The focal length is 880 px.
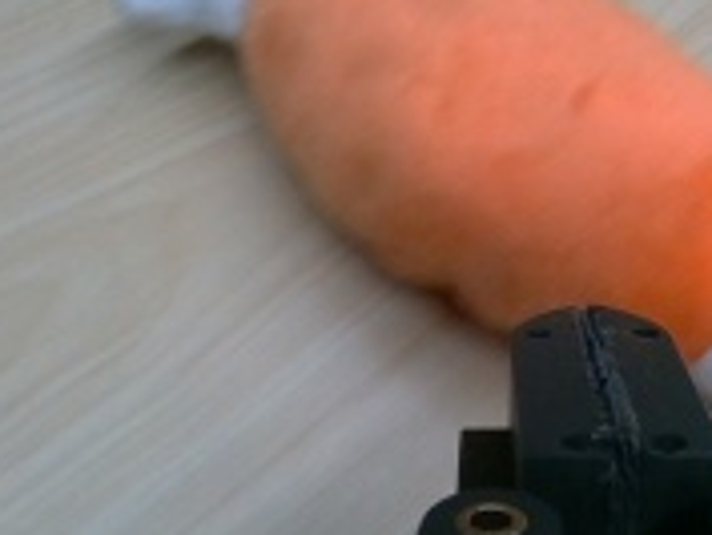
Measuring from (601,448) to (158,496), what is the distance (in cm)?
11.0

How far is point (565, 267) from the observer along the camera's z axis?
0.149m

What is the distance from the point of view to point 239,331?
0.186m

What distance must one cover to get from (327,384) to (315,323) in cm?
1.4

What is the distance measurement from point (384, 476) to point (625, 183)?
2.81 inches

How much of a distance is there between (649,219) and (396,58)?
0.055m

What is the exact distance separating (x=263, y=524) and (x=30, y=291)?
0.237 ft

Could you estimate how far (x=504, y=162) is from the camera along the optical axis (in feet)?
0.490

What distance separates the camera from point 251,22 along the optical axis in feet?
0.618

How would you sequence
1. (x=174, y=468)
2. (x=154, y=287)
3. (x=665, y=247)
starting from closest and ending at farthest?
(x=665, y=247) → (x=174, y=468) → (x=154, y=287)

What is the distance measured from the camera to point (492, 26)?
0.160m

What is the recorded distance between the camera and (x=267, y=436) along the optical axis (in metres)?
0.173

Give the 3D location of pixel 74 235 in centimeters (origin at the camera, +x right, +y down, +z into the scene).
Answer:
(-5.9, -0.6, 20.2)

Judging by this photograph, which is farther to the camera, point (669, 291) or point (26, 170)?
point (26, 170)

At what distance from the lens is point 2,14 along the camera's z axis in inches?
9.56

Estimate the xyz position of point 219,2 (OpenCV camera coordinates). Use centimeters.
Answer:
(-2.8, -5.6, 19.8)

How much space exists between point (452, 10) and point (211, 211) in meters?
0.073

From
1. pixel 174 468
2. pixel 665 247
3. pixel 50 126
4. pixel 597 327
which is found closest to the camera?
pixel 597 327

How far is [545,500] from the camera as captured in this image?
77 mm

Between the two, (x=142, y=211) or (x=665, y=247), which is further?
(x=142, y=211)

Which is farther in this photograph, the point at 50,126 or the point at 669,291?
the point at 50,126

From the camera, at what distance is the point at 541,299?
6.06 inches

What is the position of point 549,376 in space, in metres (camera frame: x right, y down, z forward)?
(0.021, 0.012, 0.091)
